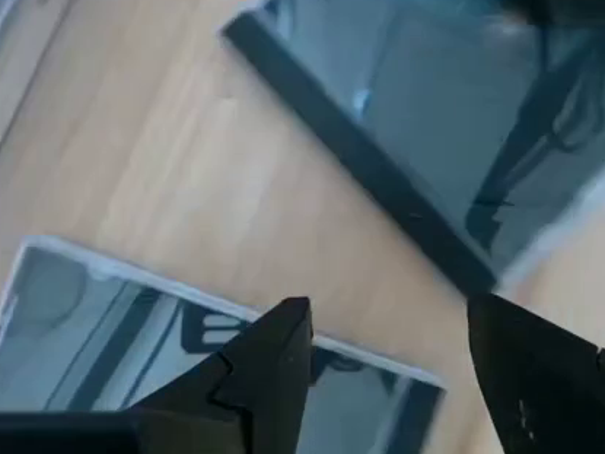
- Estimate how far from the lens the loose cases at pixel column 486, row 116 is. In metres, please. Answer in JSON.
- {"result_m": 0.157}
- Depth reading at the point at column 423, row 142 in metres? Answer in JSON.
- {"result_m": 0.158}
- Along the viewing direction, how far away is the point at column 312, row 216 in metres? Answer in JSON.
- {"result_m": 0.159}
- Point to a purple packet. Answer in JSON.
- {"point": null}
